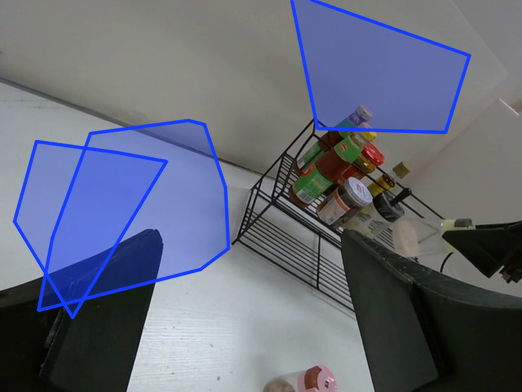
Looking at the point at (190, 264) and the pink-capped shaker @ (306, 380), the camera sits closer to the pink-capped shaker @ (306, 380).
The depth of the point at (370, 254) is 112 mm.
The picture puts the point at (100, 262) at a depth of 99 mm.
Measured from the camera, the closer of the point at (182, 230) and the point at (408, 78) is the point at (182, 230).
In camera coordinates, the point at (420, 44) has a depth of 697 mm.
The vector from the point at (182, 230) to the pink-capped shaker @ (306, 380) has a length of 326 mm.
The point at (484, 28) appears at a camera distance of 698 mm.
